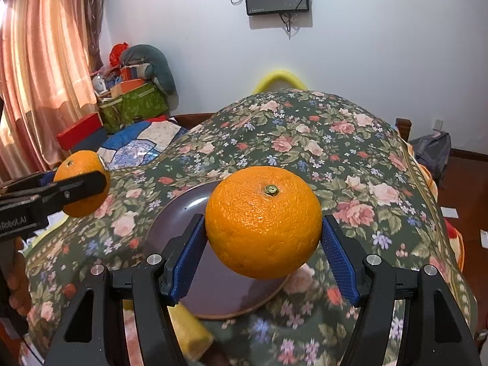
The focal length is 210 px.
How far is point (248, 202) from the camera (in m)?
0.096
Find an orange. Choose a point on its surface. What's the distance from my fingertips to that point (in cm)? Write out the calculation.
Where the fingertips would meet: pixel (263, 225), depth ~ 12.9 cm
Orange: pixel (263, 215), depth ~ 9.2 cm
Forward = object depth - fingertip depth = 9.2 - 12.9 = -3.7 cm
Right of the fingertips ~ 0.0 cm
Down from the fingertips ~ -1.5 cm
Total distance = sqrt(forward**2 + right**2 + down**2) = sqrt((-3.7)**2 + 0.0**2 + (-1.5)**2) = 4.0 cm
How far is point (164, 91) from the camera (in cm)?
150.3
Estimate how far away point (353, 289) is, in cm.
5.9
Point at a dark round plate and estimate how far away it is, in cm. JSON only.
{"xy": [220, 294], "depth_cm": 18.5}
